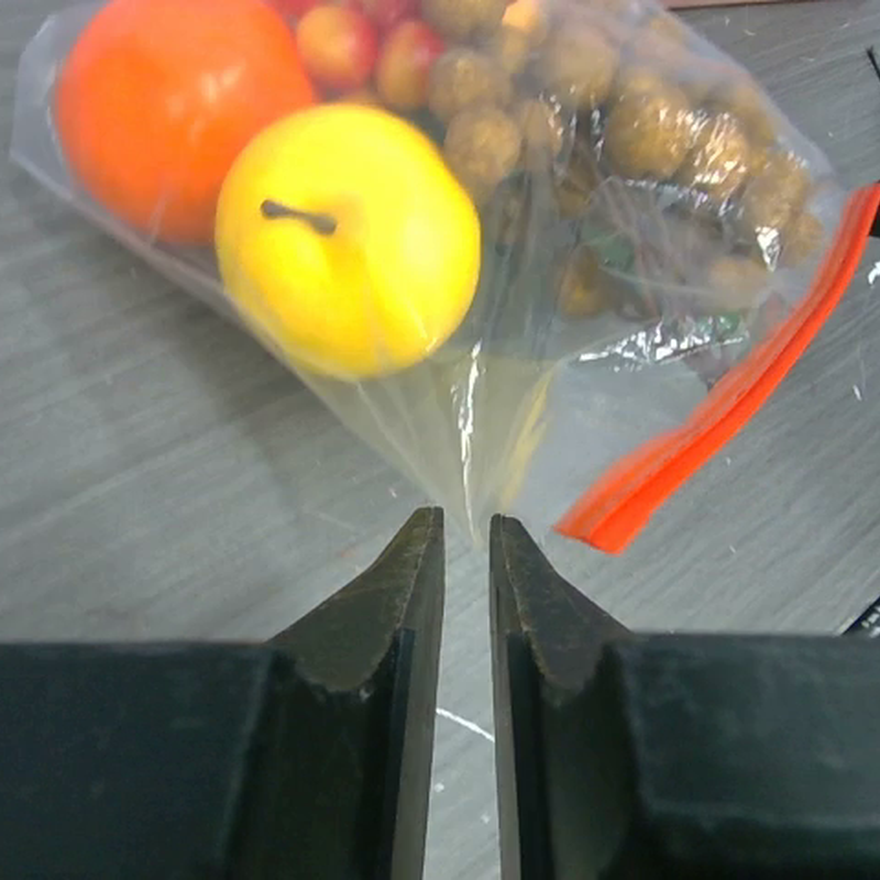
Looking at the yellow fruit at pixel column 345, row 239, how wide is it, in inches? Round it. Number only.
3
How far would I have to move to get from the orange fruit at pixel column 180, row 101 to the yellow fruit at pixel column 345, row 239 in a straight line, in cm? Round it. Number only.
7
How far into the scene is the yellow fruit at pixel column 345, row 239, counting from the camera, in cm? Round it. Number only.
19
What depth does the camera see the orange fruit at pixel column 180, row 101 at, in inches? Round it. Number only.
8
